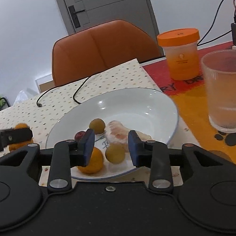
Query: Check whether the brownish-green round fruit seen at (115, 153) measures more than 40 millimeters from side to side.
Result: No
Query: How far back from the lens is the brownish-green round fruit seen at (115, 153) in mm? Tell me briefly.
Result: Somewhere near 206 millimeters.
